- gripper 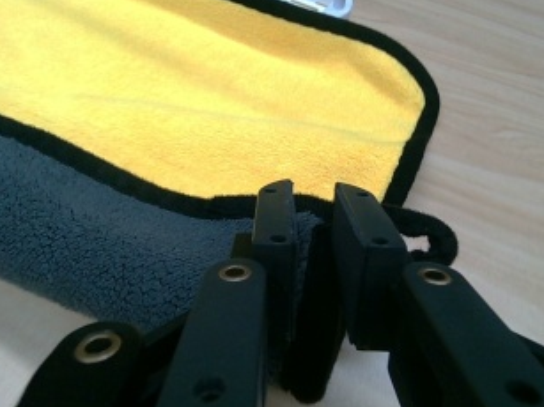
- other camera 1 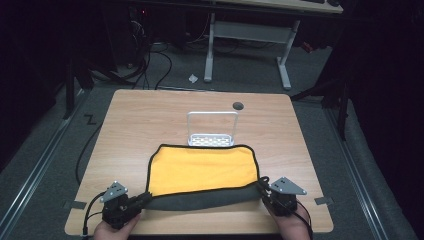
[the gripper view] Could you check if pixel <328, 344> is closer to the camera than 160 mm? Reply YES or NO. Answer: YES
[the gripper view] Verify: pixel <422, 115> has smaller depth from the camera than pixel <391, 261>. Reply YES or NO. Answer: NO
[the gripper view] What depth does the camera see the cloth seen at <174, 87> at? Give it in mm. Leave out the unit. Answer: 220
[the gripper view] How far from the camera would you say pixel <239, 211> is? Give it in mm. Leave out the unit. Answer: 163
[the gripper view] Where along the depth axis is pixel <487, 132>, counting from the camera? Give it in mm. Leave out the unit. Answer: 221
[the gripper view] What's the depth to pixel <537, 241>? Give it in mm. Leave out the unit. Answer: 178
